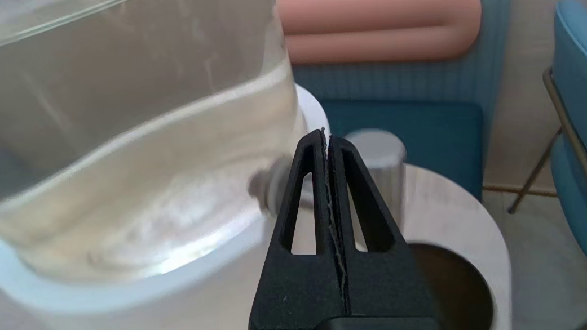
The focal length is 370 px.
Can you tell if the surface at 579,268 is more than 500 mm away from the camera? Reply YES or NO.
YES
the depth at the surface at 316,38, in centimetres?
110 cm
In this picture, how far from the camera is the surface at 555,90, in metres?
0.81 m
